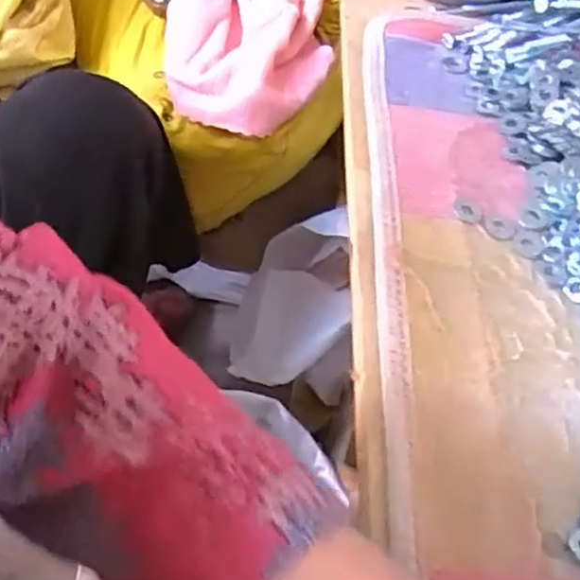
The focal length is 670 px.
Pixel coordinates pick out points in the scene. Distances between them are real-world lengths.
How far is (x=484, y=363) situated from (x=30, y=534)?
23.8 centimetres

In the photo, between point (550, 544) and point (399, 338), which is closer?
point (550, 544)

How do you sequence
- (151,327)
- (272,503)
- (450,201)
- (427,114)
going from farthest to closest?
(427,114)
(450,201)
(151,327)
(272,503)

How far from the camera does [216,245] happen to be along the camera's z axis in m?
0.759

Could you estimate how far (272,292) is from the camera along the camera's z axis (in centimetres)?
71.9

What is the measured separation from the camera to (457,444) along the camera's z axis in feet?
1.147

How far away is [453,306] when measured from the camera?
1.296 ft

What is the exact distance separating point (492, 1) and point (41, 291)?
497 millimetres

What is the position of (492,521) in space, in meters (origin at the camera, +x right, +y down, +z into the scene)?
(0.090, 0.103, 0.332)

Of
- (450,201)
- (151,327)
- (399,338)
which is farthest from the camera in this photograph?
(450,201)

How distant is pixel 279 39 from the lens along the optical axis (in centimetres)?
57.0

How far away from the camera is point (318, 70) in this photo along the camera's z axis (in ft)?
1.926

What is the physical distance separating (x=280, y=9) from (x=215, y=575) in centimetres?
49.5

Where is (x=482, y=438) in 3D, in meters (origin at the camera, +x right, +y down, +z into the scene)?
(0.093, 0.071, 0.354)

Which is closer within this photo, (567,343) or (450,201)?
(567,343)

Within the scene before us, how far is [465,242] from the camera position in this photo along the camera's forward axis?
425 mm

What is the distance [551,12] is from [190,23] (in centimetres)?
31.1

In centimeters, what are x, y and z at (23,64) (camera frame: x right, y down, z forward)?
(-23.8, -20.0, 55.9)

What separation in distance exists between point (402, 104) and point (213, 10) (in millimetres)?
218

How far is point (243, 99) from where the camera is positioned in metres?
0.556

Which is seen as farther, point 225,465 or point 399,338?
point 399,338

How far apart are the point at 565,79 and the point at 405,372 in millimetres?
287

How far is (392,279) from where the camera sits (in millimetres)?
398
